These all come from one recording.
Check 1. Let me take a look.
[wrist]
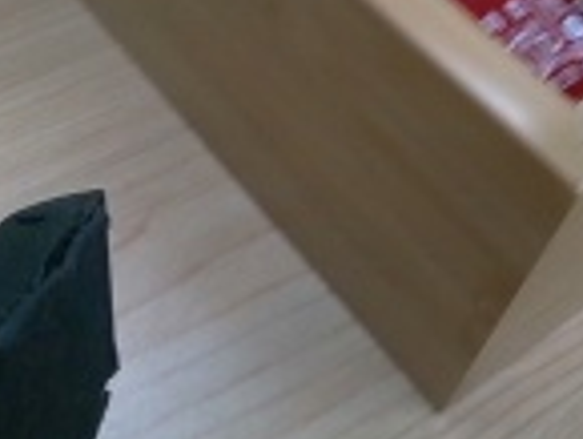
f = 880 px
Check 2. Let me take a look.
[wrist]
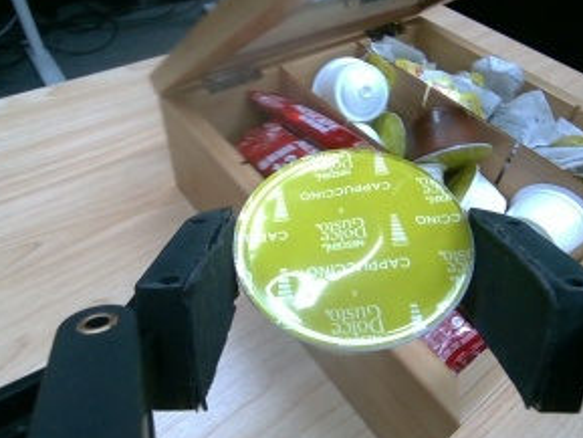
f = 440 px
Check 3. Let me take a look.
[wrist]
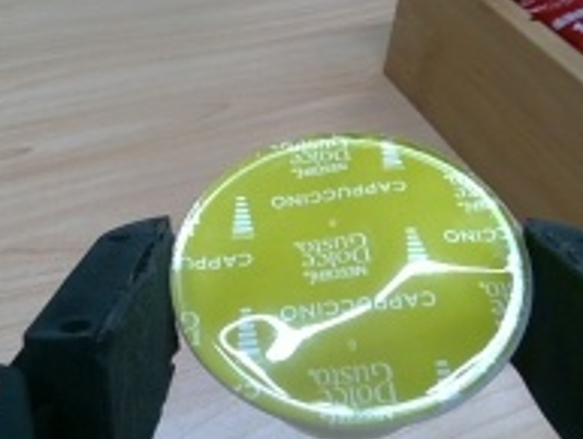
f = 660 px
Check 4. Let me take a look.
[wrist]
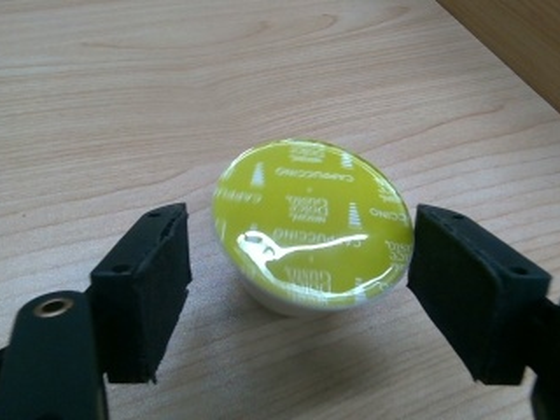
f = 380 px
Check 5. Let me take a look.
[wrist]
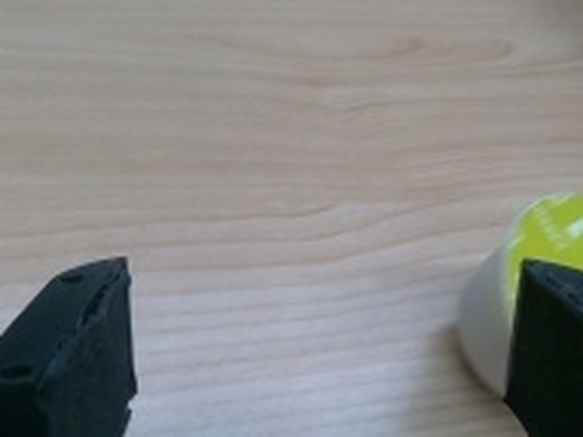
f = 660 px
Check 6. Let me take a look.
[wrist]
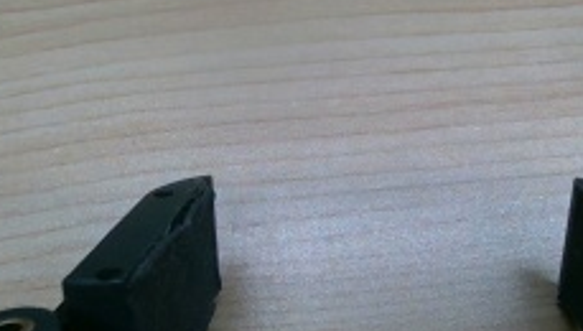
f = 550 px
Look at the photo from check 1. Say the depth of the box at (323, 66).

Along the camera's viewing axis, the box at (323, 66) is 15.9 cm out.

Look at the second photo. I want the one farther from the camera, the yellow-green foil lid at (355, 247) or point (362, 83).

Looking at the yellow-green foil lid at (355, 247) and point (362, 83), the one further back is point (362, 83).

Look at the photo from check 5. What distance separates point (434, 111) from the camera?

Along the camera's viewing axis, point (434, 111) is 25.5 cm out.

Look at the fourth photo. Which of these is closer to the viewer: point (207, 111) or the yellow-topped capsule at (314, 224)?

Of the two, point (207, 111) and the yellow-topped capsule at (314, 224), the one nearest the camera is the yellow-topped capsule at (314, 224).

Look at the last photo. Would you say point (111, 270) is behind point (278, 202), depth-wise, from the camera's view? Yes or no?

no

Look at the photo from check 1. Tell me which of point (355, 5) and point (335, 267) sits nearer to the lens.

Comparing point (355, 5) and point (335, 267), the smaller distance from the camera belongs to point (355, 5).

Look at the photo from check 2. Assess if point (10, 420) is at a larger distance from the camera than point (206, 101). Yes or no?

no

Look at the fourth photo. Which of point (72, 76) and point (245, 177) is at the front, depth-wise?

Comparing point (72, 76) with point (245, 177), the nearer to the camera is point (245, 177).

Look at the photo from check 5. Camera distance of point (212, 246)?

In camera coordinates, point (212, 246) has a depth of 18.9 cm.

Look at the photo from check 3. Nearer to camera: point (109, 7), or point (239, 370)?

Comparing how far point (109, 7) and point (239, 370) are from the camera, the nearer is point (239, 370).

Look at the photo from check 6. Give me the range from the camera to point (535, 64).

From the lens, point (535, 64) is about 13.2 cm away.

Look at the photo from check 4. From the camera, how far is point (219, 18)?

Point (219, 18) sits 21.2 cm from the camera.

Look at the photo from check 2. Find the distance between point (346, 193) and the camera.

The depth of point (346, 193) is 9.5 cm.

